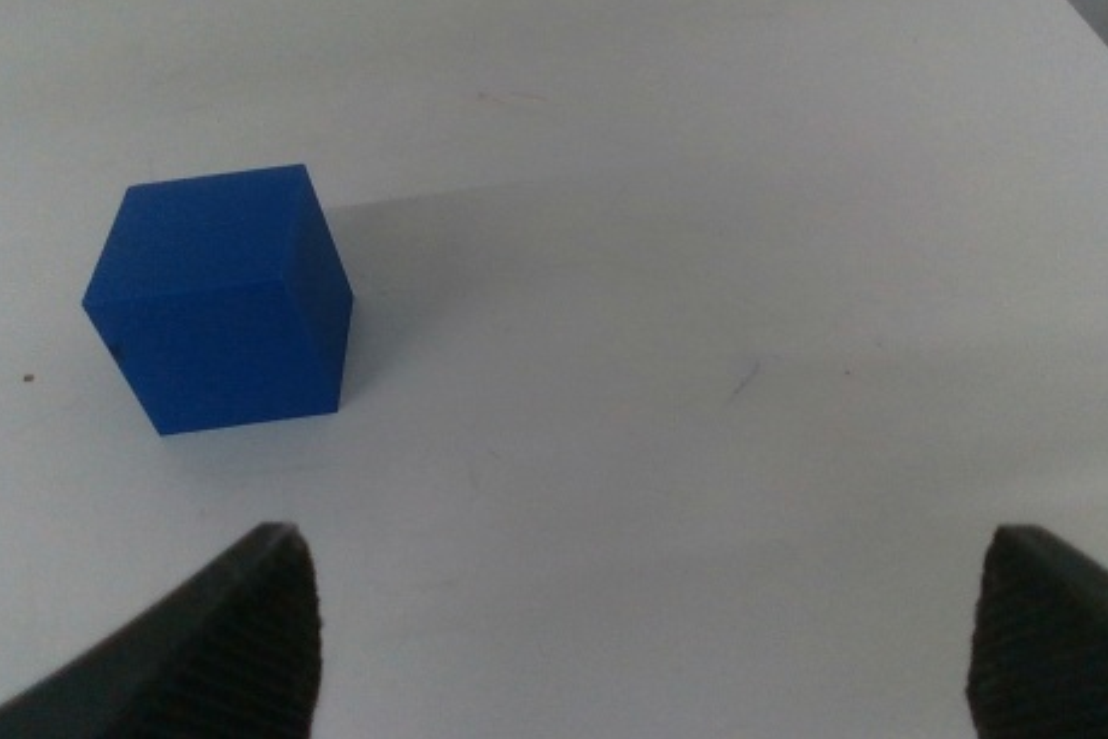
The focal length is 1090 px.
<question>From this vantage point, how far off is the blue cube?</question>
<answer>Depth: 27.5cm.</answer>
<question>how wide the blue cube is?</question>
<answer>Roughly 7.5cm.</answer>
